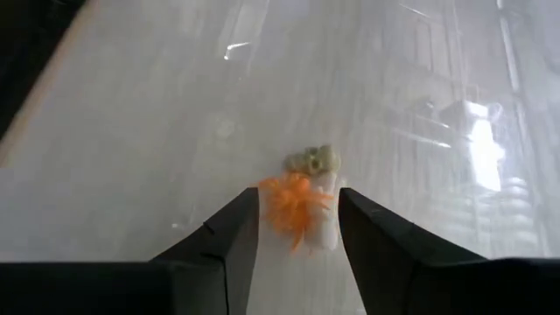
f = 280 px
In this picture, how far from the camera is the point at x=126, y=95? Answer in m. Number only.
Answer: 0.127
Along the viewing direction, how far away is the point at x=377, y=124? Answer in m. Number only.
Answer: 0.166
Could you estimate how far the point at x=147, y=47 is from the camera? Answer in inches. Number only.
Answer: 5.4
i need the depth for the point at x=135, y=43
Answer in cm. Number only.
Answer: 13.6
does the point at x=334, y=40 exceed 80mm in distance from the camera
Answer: yep
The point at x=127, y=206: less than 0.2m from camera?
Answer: yep
